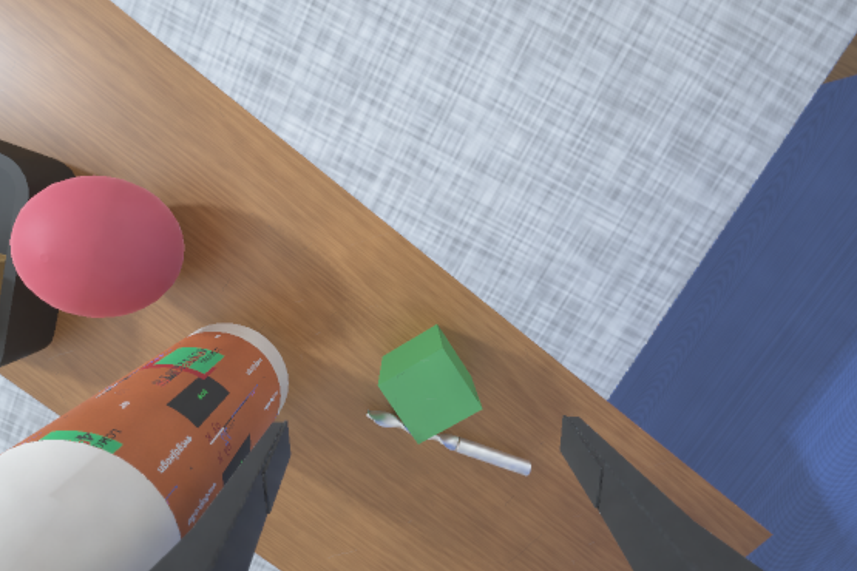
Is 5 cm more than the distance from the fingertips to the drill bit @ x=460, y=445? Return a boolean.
false
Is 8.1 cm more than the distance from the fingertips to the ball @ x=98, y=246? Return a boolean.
false
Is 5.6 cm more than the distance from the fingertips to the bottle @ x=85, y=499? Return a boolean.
false
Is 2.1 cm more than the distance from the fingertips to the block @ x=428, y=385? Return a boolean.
false
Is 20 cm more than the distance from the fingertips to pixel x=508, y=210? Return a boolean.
true
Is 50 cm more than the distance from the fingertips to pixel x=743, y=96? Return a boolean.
true
